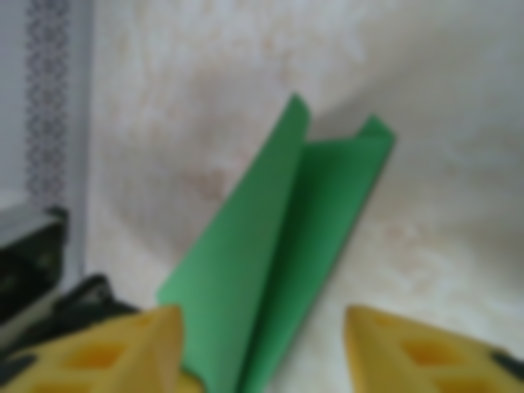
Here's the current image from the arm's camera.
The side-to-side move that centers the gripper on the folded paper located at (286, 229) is 0.013 m to the right.
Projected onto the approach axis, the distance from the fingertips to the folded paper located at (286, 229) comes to 0.084 m.
